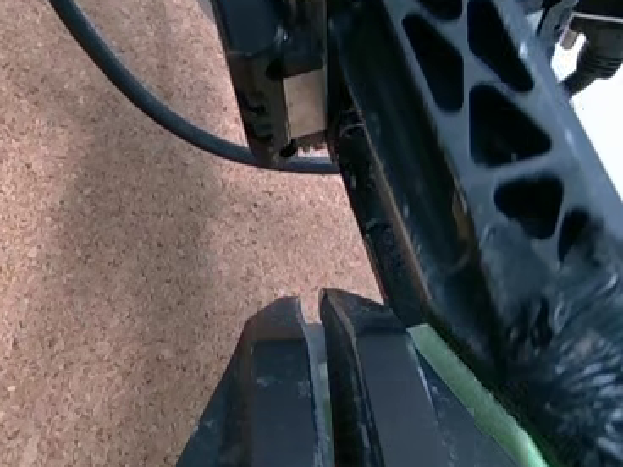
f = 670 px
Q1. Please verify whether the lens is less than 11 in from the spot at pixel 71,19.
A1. Yes

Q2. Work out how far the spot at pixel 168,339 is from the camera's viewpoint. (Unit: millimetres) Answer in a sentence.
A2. The spot at pixel 168,339 has a depth from the camera of 181 mm.

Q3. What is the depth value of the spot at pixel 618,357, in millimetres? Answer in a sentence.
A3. From where the picture was taken, the spot at pixel 618,357 is about 76 mm away.

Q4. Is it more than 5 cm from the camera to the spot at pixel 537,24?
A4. Yes

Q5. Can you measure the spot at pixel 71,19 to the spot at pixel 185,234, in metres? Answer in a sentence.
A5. The 3D distance between the spot at pixel 71,19 and the spot at pixel 185,234 comes to 0.069 m.

